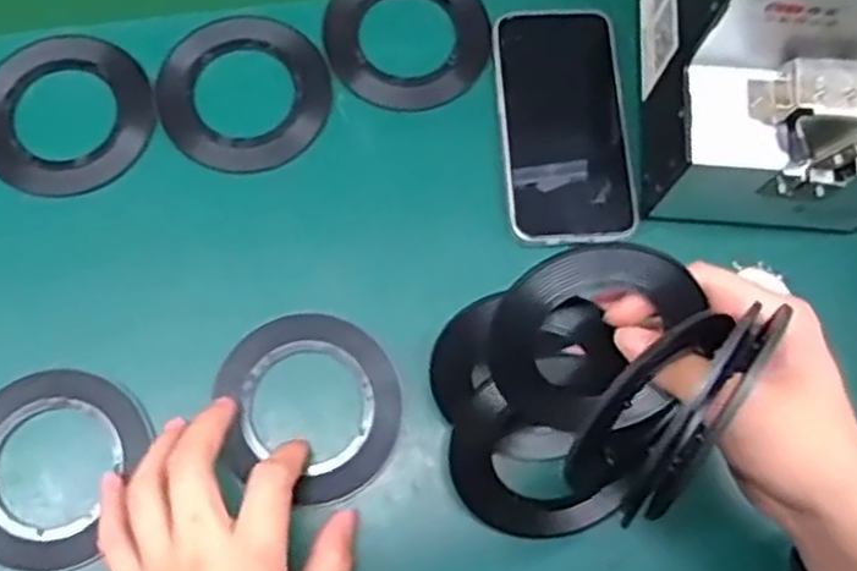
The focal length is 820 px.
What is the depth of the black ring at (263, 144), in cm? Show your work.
Opposite edges: (155, 94), (333, 94)
Physical size across the view: about 10.6 cm
Apparent size = 333 - 155 = 178 px
Depth = focal length * physical size / apparent size = 820 * 10.6 / 178 = 48.8 cm
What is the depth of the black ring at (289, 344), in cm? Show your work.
Opposite edges: (307, 313), (307, 506)
Physical size across the view: about 10.3 cm
Apparent size = 506 - 313 = 193 px
Depth = focal length * physical size / apparent size = 820 * 10.3 / 193 = 43.8 cm
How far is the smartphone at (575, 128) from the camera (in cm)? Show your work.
Opposite edges: (549, 12), (573, 244)
Physical size across the view: about 13.7 cm
Apparent size = sqrt((573 - 549)^2 + (244 - 12)^2) = 233 px
Depth = focal length * physical size / apparent size = 820 * 13.7 / 233 = 48.2 cm
